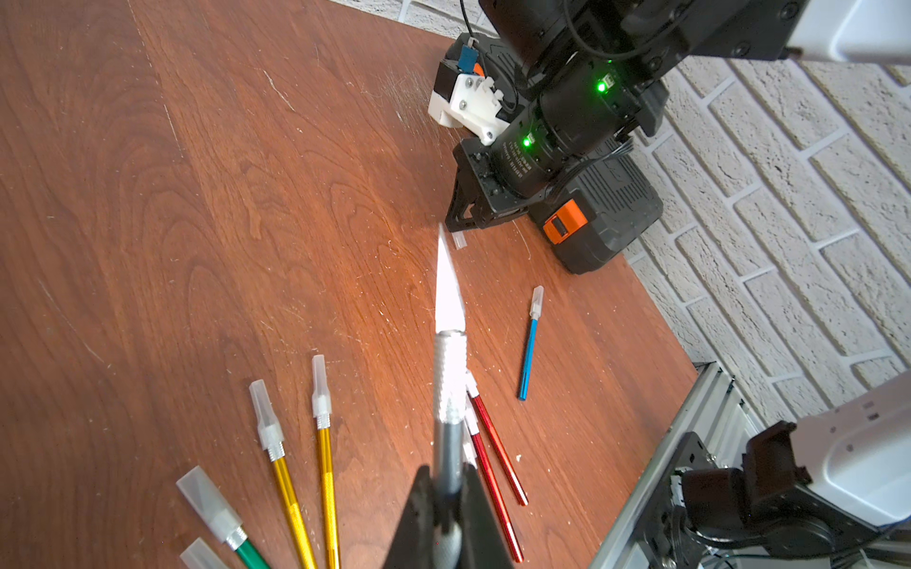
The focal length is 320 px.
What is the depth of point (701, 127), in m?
0.522
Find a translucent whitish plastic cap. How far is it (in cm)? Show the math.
Location: (204, 496)
Edge pixels: (186, 473), (232, 533)
Span in the image = √((232 - 186)² + (533 - 473)²) = 76 px
True span ≈ 4.0 cm
Distance from the camera = focal length · true span / span in the image = 320 · 4.0 / 76 = 16.8 cm
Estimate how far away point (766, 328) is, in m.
0.529
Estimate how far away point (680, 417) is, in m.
0.464
